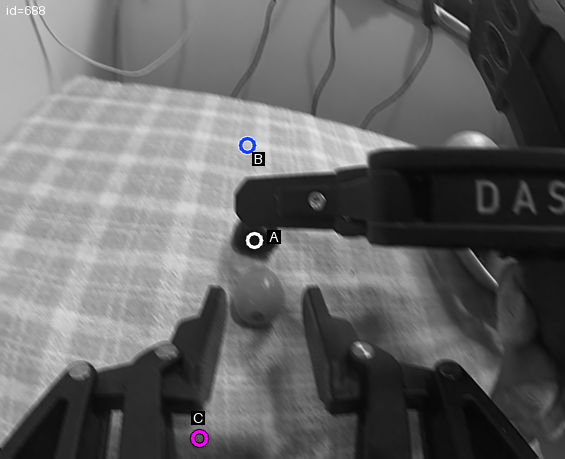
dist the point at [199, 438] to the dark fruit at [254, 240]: 101 mm
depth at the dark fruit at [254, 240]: 154 mm
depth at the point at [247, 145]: 224 mm
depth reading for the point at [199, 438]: 91 mm
